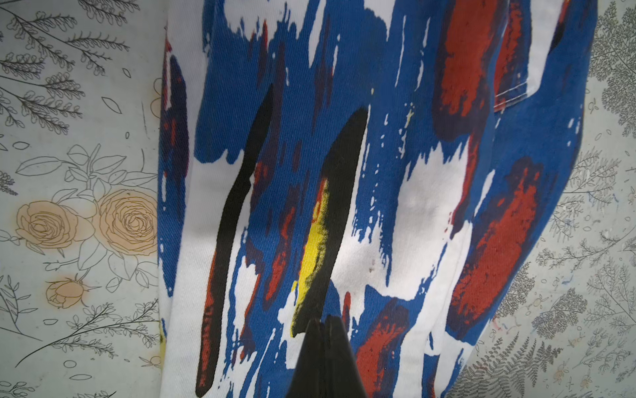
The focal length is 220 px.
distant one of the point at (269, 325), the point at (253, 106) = point at (269, 325)
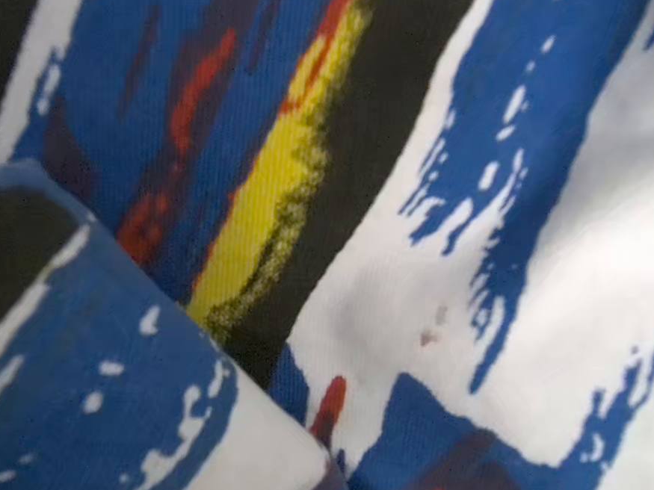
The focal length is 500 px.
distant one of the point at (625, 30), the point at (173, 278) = point at (625, 30)
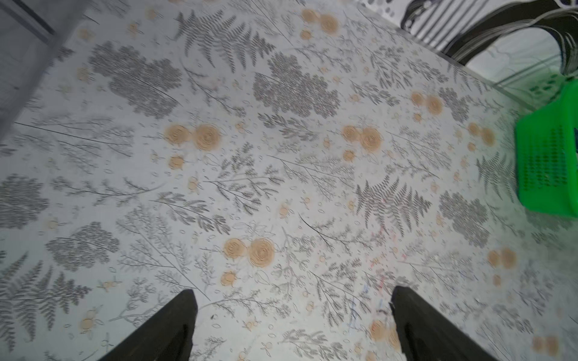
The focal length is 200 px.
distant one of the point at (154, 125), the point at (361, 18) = point at (361, 18)
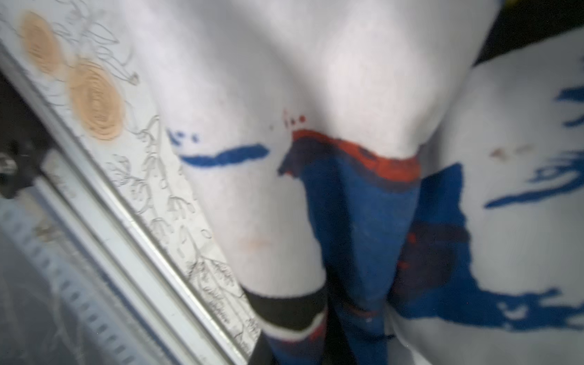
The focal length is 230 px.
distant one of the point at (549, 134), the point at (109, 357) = point at (109, 357)
